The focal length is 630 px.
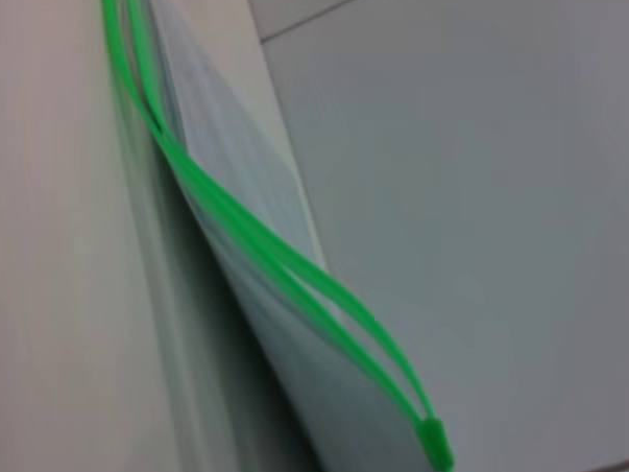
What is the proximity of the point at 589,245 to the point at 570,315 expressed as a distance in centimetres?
5.0

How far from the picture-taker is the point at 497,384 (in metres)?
0.440

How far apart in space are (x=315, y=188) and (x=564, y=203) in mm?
181

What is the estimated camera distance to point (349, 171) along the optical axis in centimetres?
48.7

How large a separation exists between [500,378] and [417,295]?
80mm

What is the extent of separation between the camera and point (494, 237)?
0.451m

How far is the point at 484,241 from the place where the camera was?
0.453 m

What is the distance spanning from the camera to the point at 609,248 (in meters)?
0.431

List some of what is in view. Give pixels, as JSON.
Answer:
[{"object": "bag", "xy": [245, 185]}, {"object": "small slider", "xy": [433, 443]}]

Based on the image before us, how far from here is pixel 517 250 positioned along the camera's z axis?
44.6 cm

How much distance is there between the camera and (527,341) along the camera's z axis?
43.7 centimetres

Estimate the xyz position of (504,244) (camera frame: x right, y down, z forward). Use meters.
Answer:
(0.134, 0.006, 0.449)

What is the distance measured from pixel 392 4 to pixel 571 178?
0.188 m

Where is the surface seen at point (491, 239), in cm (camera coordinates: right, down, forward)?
(12.6, 0.3, 45.2)

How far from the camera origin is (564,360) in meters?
0.430
